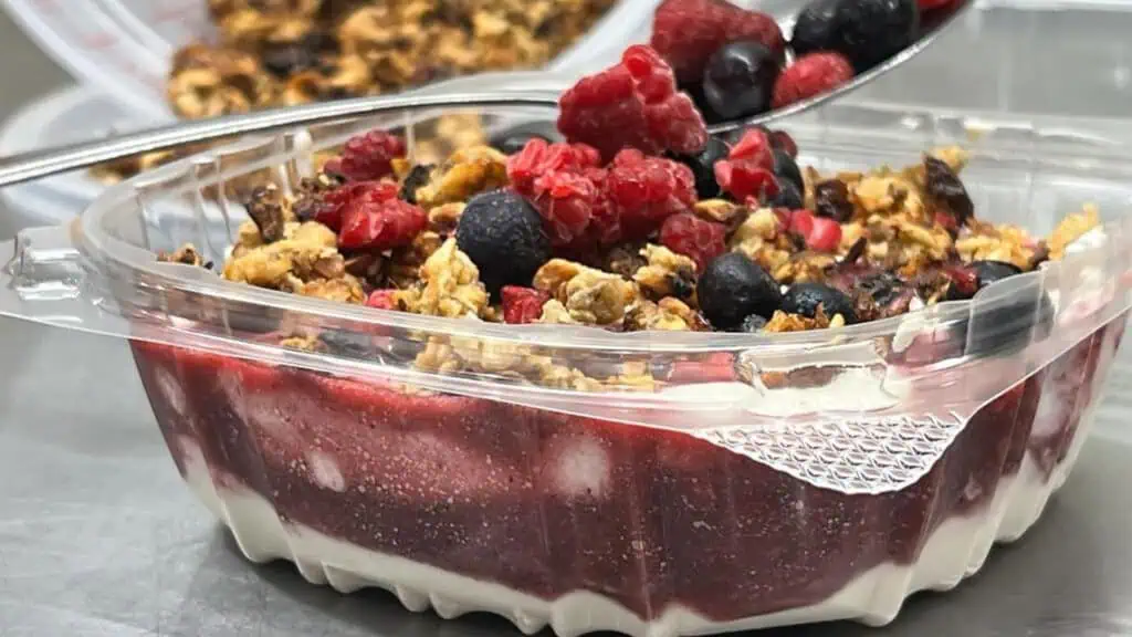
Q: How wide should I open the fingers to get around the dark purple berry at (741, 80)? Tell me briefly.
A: Measured across, the dark purple berry at (741, 80) comes to 0.5 inches.
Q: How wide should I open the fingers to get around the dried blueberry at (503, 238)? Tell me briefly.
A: Measured across, the dried blueberry at (503, 238) comes to 0.5 inches.
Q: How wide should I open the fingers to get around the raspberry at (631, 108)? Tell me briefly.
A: Measured across, the raspberry at (631, 108) comes to 0.6 inches.
